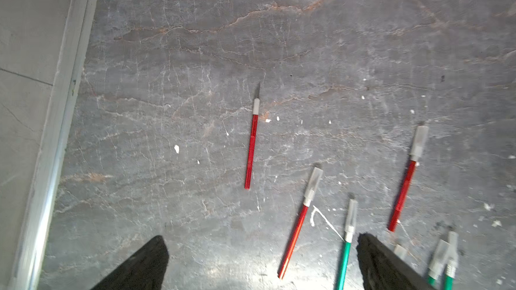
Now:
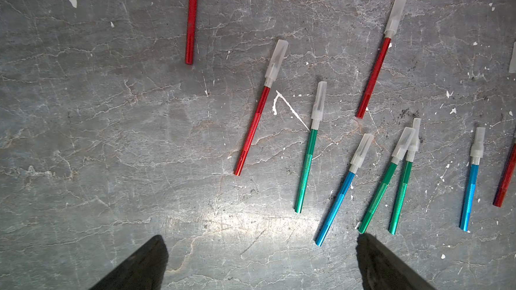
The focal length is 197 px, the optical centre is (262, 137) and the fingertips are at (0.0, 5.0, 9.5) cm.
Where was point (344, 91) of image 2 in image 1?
[374, 205]
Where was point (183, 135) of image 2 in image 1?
[240, 241]
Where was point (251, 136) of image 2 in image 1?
[292, 246]
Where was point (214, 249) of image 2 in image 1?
out of view
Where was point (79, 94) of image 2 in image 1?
[173, 210]
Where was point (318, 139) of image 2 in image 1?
[352, 249]
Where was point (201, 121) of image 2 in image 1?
[253, 230]
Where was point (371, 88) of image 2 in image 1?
[401, 204]
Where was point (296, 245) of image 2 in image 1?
out of view
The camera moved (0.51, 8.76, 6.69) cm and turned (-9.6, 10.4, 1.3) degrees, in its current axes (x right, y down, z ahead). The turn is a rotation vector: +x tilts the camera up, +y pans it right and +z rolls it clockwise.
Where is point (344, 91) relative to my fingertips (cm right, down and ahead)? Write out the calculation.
Same point in image 1: (374, 205)
Lens distortion: small, but non-square pixels can throw off triangulation
Depth by eye: about 23.4 cm
Right of the camera: about 9.7 cm
Down from the camera: about -5.2 cm
Offset = (right, down, depth) - fingertips = (9.7, -5.2, 23.4) - (0.0, 5.0, 9.5) = (9.7, -10.2, 13.9) cm
Would closing now pinch that exact spot? no
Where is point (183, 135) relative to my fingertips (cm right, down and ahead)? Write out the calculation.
Same point in image 1: (240, 241)
Lens distortion: small, but non-square pixels can throw off triangulation
Depth by eye: about 20.2 cm
Right of the camera = (x - centre x) * depth / focal length = (183 - 262) * 20.2 / 197 = -8.1 cm
Down from the camera = (y - centre y) * depth / focal length = (135 - 137) * 20.2 / 197 = -0.2 cm
Offset = (right, down, depth) - fingertips = (-8.1, -0.2, 20.2) - (0.0, 5.0, 9.5) = (-8.1, -5.2, 10.7) cm
Would closing now pinch that exact spot? no
